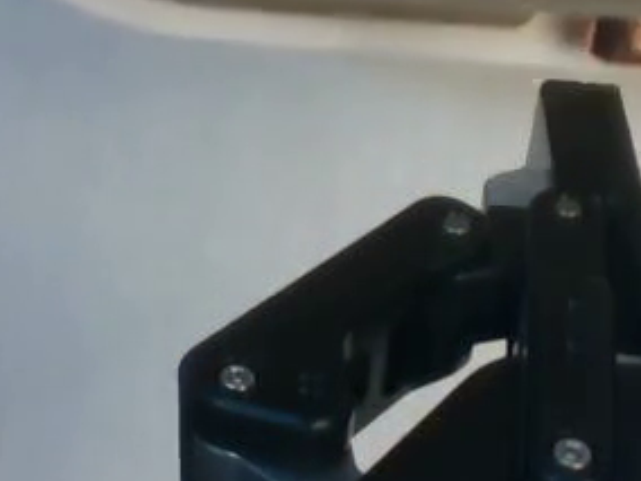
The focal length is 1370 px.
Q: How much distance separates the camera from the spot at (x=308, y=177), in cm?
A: 47.0 centimetres.
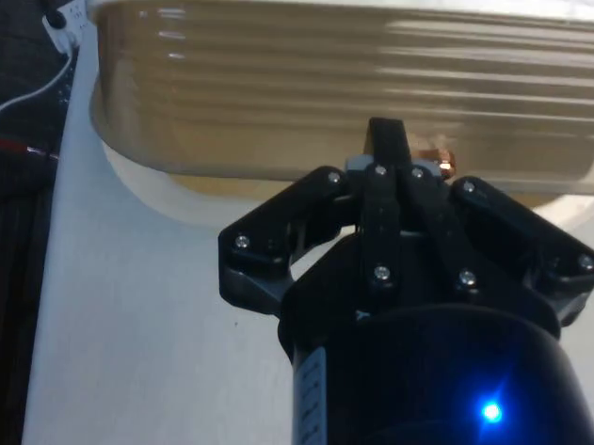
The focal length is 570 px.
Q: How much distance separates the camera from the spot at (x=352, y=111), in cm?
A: 26.4 centimetres.
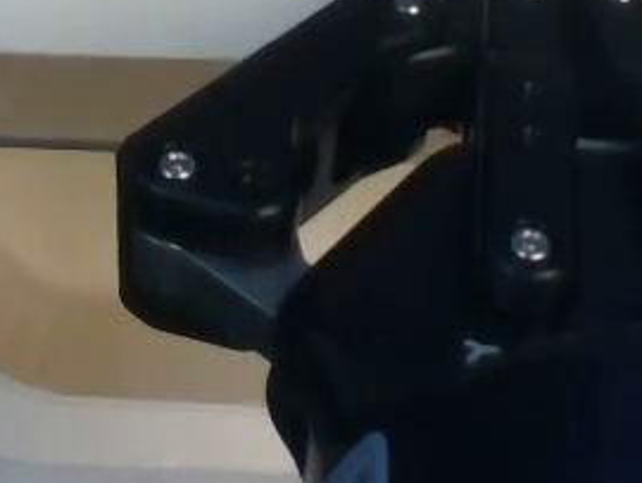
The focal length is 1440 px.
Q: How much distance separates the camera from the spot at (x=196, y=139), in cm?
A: 16.2 centimetres.
